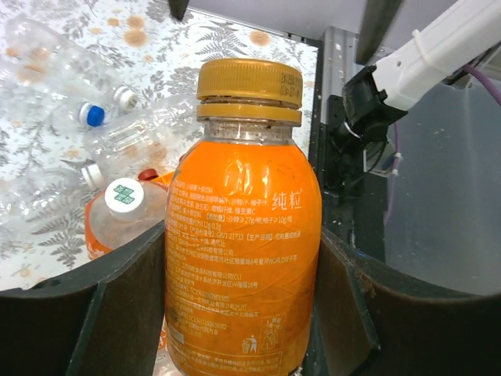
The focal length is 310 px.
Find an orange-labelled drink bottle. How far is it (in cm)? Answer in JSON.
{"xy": [243, 222], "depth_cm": 9.5}
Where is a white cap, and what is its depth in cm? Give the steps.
Pixel: (124, 195)
Edge pixels: (116, 179), (136, 219)
Size in the image = √((136 − 116)² + (219 − 179)²) = 45 px
Physical size ≈ 3.4 cm
Distance from the camera = focal length × physical size / size in the image = 310 × 3.4 / 45 = 23.4 cm
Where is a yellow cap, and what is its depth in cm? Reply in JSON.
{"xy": [225, 77], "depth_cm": 10.0}
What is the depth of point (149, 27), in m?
0.572
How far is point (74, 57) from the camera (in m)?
0.513
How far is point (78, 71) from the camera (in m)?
0.501
